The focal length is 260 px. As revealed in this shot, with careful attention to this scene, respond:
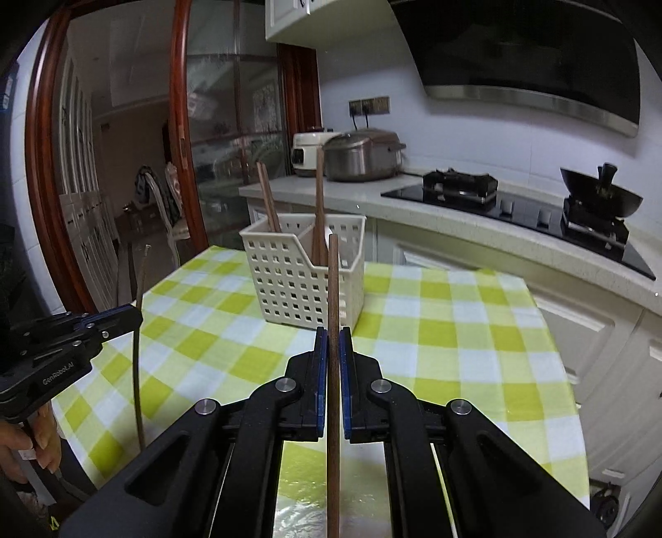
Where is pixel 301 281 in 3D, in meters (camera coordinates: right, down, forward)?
(-0.039, 0.010, 0.323)

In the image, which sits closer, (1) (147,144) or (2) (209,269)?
(2) (209,269)

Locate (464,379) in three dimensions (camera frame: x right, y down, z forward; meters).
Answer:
(0.159, 0.128, 0.261)

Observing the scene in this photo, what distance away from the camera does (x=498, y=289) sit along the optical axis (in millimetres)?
415

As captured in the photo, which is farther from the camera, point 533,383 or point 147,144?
point 147,144

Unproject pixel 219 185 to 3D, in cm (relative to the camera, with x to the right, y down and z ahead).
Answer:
(-60.6, -47.0, 121.1)

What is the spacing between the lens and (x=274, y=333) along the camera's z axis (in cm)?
36.5

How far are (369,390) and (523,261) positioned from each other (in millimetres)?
515

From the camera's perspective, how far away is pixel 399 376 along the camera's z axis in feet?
0.921

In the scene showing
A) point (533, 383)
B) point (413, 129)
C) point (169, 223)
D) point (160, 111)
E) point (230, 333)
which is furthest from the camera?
point (160, 111)

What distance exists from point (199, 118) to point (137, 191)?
130.6 centimetres

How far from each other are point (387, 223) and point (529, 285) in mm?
388

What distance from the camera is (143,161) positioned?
3.671 m

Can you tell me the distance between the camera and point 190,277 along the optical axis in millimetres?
537

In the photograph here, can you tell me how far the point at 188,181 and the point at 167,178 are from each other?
2.198 meters

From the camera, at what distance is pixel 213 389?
0.271 meters

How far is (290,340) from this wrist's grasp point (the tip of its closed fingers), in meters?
0.236

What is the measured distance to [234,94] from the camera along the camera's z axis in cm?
106.3

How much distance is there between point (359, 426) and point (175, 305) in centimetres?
49.5

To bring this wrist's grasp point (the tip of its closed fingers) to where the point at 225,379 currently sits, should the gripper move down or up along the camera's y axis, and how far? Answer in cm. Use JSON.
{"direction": "down", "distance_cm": 9.8}

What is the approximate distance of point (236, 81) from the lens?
3.380 feet

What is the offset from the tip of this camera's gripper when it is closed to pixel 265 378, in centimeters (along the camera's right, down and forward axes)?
(-8.5, 9.2, 16.0)

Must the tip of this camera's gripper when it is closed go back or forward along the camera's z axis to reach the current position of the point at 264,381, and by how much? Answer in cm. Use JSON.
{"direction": "forward", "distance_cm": 15.5}

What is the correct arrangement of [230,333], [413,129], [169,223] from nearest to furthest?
[230,333], [413,129], [169,223]

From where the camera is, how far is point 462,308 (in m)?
0.383

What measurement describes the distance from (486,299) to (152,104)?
5674 millimetres

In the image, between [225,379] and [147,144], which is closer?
[225,379]
